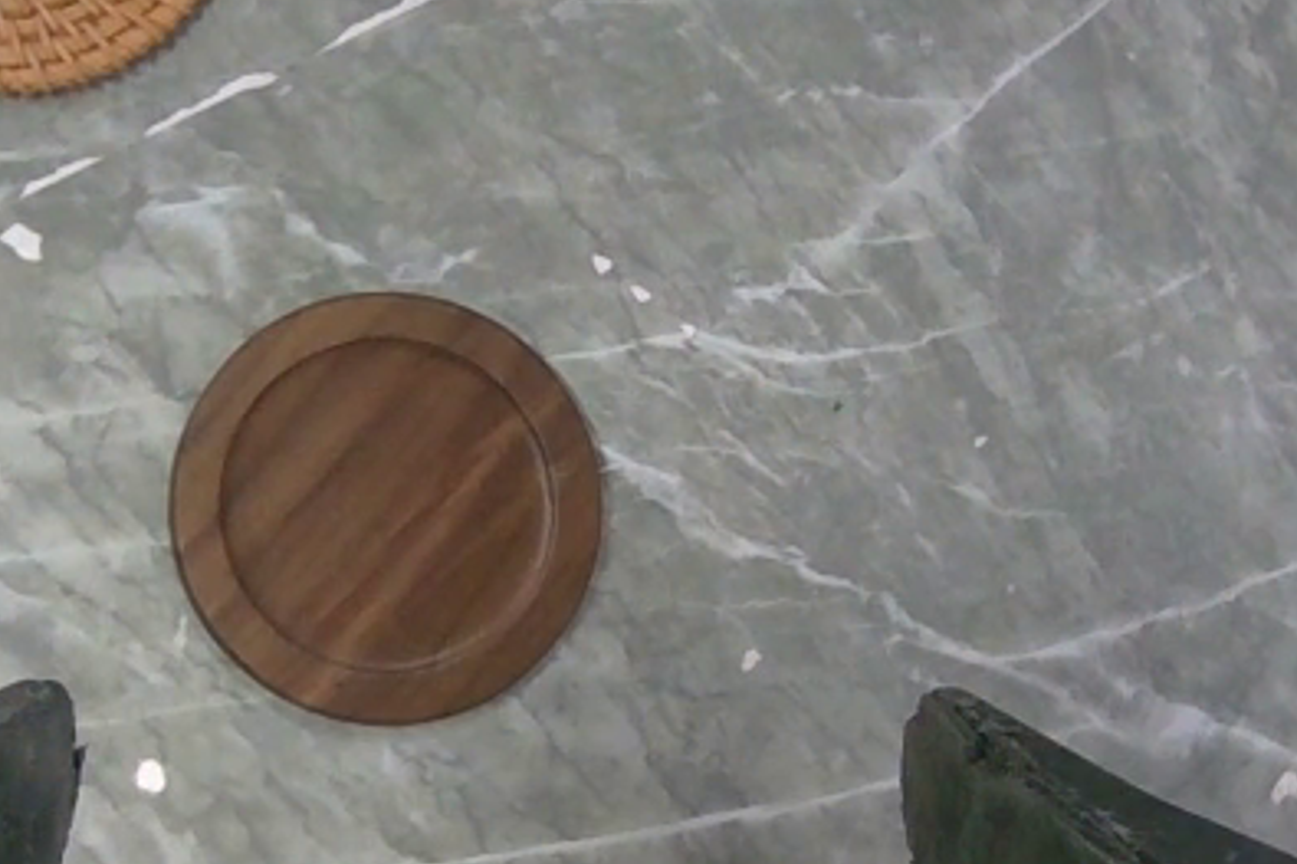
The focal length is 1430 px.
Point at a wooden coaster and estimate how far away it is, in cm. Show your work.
Position in the image: (385, 494)
Edge pixels: (234, 356), (536, 658)
Size in pixels = √((536 − 234)² + (658 − 356)²) = 427 px
True size ≈ 8.9 cm
Depth = focal length × true size / size in pixels = 1430 × 8.9 / 427 = 29.8 cm
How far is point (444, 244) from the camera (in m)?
0.308
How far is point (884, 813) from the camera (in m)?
0.323
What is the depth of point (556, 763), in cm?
30.8
